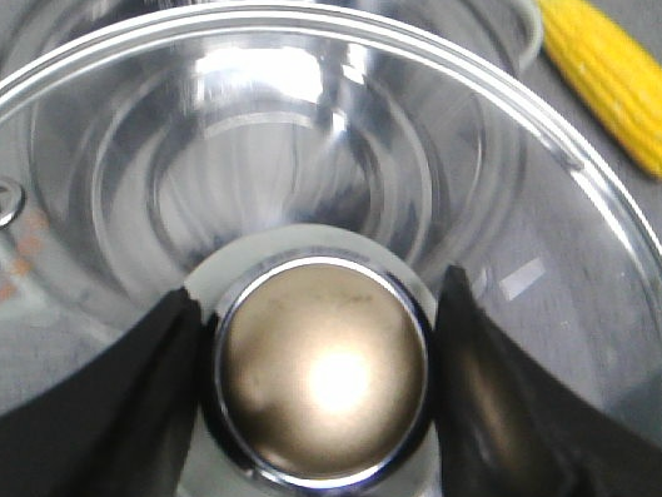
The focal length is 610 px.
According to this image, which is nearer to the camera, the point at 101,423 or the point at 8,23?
the point at 101,423

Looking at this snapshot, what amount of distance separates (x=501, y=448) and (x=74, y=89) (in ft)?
0.531

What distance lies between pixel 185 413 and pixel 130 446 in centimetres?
2.6

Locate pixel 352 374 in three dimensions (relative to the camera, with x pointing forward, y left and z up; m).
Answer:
(0.108, -0.004, -0.022)

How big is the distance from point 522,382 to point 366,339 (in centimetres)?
3.0

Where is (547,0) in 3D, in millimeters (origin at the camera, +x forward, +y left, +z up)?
(428, -154, 176)

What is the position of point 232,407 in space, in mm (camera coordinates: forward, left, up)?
(107, 17, -27)

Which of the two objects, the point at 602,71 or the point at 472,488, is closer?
the point at 472,488

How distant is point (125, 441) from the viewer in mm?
81

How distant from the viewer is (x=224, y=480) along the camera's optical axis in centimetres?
11.3

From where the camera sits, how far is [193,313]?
0.361 ft

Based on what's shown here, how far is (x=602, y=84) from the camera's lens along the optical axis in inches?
15.99

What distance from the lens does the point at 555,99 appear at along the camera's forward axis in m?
0.439

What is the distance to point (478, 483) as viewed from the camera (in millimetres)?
96

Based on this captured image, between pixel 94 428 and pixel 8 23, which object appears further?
pixel 8 23

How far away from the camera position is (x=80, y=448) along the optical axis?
2.75 inches

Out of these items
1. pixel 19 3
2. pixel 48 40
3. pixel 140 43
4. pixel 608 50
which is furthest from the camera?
pixel 19 3

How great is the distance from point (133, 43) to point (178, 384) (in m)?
0.124

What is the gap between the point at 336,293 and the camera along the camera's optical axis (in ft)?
0.365

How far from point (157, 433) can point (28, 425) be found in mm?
22

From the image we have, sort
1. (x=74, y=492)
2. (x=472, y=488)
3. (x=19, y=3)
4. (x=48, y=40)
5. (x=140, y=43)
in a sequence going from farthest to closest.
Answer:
1. (x=19, y=3)
2. (x=48, y=40)
3. (x=140, y=43)
4. (x=472, y=488)
5. (x=74, y=492)

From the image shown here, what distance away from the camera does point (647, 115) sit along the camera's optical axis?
392 mm
